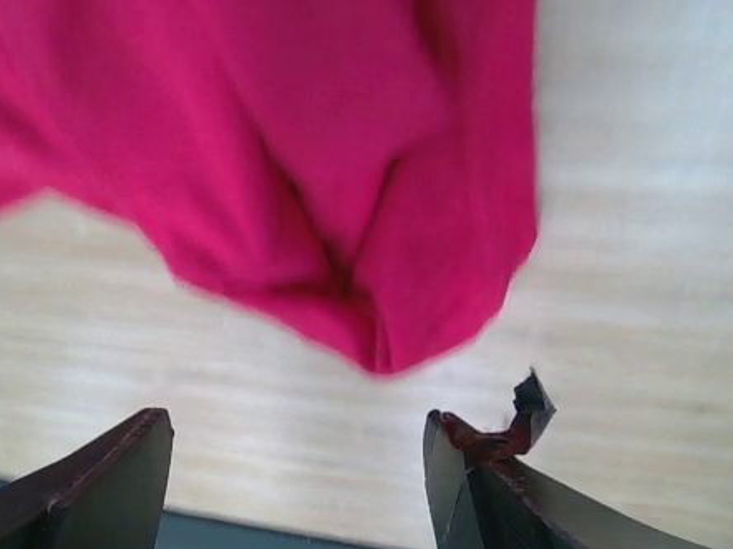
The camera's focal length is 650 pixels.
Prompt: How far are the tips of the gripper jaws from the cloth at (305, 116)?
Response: about 3.2 inches

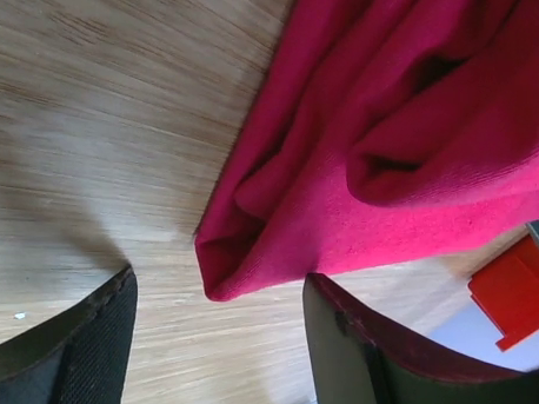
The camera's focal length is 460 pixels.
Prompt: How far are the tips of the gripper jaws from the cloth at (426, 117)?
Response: about 3.2 inches

